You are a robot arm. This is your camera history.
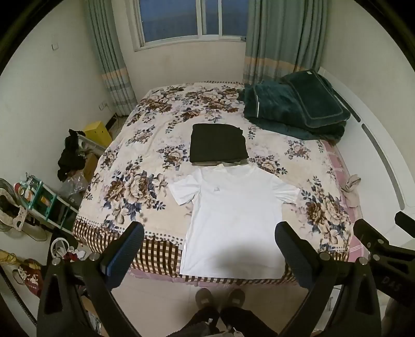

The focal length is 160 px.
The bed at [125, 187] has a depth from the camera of 85.5 centimetres.
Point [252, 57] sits 131.6 centimetres from the camera.
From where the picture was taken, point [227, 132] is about 89.3 centimetres away.
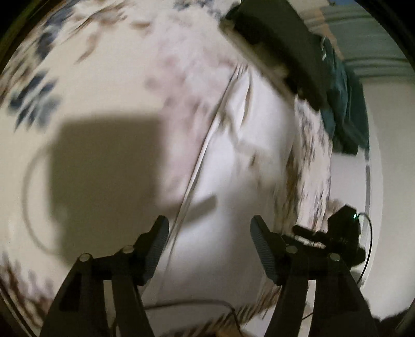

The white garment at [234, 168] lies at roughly 19.9 centimetres from the camera.
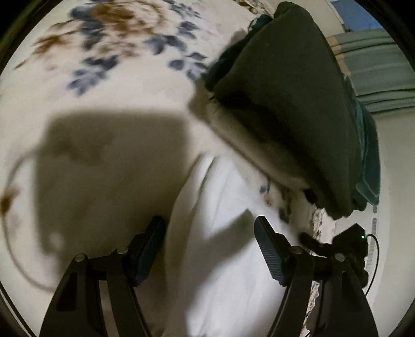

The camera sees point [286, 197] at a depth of 24.2 centimetres.
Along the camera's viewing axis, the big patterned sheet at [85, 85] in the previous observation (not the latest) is 8.7 centimetres out.
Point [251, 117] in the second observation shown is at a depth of 23.3 centimetres.
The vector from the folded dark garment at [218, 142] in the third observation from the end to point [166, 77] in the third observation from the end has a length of 155.3 centimetres.
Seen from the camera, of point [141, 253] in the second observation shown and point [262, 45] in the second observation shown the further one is point [262, 45] in the second observation shown.
